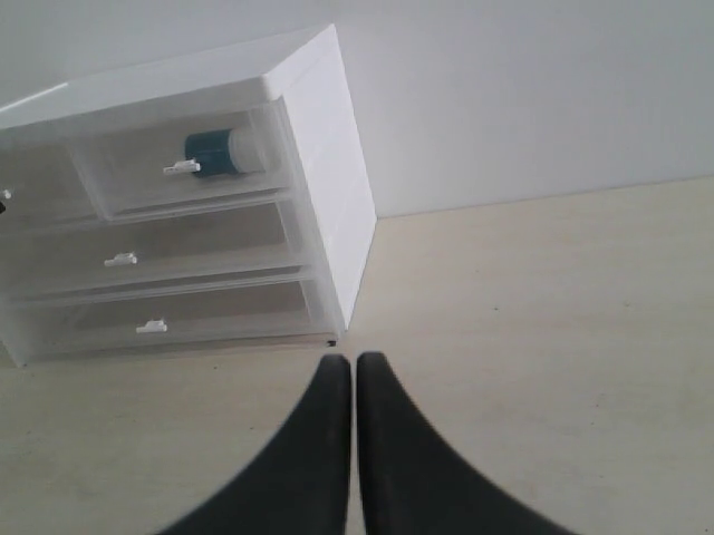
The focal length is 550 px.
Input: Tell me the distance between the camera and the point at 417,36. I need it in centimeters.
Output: 58.6 cm
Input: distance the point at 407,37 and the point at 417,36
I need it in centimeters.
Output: 1.1 cm
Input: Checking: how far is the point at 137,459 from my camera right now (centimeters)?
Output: 42.2 cm
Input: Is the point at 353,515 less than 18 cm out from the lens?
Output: Yes
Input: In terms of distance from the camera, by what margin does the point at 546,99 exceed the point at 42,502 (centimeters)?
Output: 19.5 cm
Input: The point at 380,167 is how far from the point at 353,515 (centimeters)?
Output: 58.6 cm
